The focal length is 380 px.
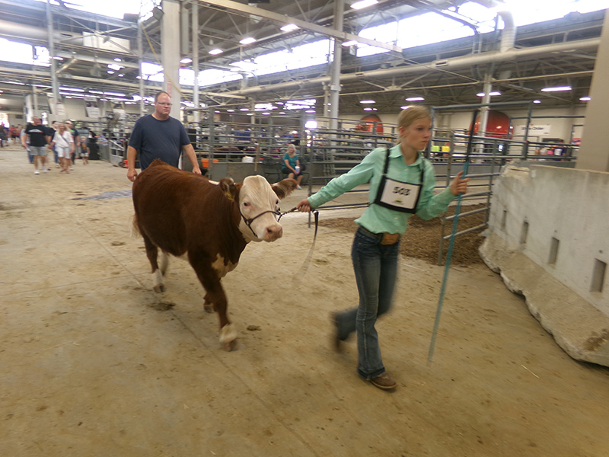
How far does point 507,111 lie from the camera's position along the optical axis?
26250 millimetres

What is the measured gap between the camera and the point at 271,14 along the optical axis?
12.3 metres

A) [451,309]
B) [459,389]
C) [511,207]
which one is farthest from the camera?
[511,207]

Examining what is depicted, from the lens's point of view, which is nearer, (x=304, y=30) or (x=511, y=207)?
(x=511, y=207)

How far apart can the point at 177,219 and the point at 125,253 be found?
2.01 meters

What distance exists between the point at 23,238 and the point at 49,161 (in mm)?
15877

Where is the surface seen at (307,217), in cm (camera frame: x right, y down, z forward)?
(6, -21, 715)

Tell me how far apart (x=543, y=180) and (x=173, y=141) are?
3.80 metres

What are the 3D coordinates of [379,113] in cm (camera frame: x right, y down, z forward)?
(668, -1021, 3366)

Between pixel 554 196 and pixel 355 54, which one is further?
pixel 355 54

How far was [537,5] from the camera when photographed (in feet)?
44.9

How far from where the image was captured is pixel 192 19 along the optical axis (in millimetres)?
14898

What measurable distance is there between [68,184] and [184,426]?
32.1 feet

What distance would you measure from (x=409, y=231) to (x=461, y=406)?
4.25m

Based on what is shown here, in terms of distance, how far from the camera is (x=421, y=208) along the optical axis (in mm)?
2219

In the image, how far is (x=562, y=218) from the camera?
10.8 feet

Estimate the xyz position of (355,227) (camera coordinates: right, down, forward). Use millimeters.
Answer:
(866, -19, 6367)

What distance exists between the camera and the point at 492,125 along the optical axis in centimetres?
2519

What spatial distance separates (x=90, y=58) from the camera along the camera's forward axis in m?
21.4

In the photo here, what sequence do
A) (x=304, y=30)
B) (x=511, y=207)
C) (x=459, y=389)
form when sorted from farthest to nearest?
(x=304, y=30), (x=511, y=207), (x=459, y=389)

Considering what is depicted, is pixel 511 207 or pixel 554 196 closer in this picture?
pixel 554 196

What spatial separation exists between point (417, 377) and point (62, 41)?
21.8 m

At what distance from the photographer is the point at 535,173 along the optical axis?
395cm
